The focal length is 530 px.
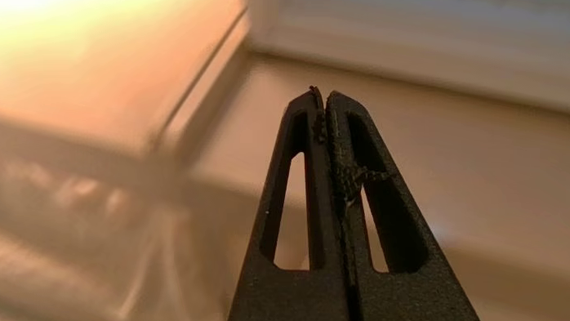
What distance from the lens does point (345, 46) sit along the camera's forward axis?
1.453ft

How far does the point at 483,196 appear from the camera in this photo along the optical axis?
1.256ft

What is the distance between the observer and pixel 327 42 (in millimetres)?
448

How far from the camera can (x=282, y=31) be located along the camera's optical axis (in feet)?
1.50

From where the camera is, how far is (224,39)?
47.7 centimetres

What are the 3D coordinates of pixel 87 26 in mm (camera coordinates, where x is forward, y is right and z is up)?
(552, -209, 142)

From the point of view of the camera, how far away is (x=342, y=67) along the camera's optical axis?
0.47 meters

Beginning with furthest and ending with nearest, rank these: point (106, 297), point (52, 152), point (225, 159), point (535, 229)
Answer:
1. point (106, 297)
2. point (52, 152)
3. point (225, 159)
4. point (535, 229)

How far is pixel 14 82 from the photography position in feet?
1.67

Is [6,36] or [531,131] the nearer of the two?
[531,131]

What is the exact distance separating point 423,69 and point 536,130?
0.324 feet

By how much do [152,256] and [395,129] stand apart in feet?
1.74

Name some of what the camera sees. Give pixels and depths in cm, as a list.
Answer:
- open fridge [474, 30]: 41.3 cm

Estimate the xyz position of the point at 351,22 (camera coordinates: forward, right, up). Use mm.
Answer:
(433, 55, 114)

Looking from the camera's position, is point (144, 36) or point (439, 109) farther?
point (144, 36)

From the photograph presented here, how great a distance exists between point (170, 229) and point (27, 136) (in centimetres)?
33.0

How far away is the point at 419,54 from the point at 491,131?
0.08 m

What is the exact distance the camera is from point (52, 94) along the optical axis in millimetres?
493
